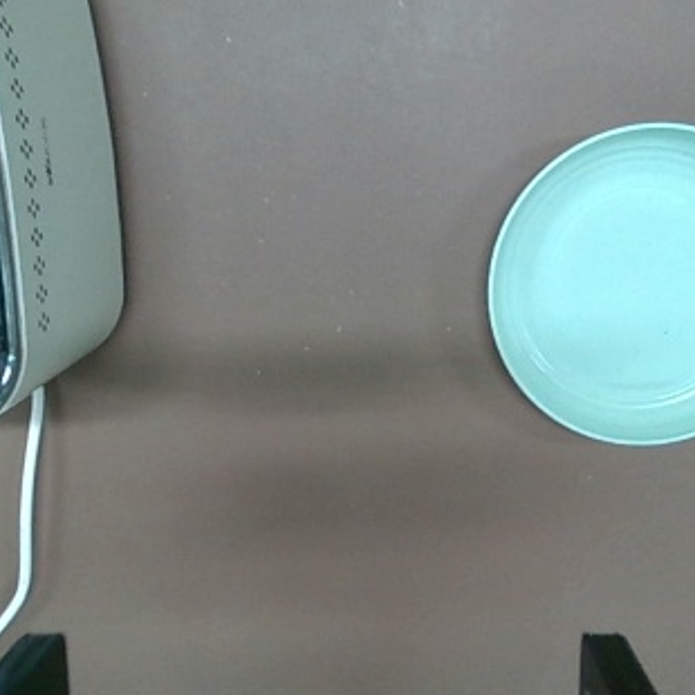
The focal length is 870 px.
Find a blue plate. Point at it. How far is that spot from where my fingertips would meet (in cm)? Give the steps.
Where the fingertips would meet: at (326, 651), depth ≈ 16.4 cm
Blue plate: at (651, 274), depth ≈ 54.3 cm
Forward = object depth - fingertip depth = 54.3 - 16.4 = 37.9 cm
Right of the fingertips ≈ 17.9 cm
Down from the fingertips ≈ -9.3 cm
Straight-line distance = √(forward² + right² + down²) = √(37.9² + 17.9² + (-9.3)²) = 42.9 cm
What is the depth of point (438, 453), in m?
0.572
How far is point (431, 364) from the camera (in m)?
0.560
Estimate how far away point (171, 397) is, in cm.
56.3
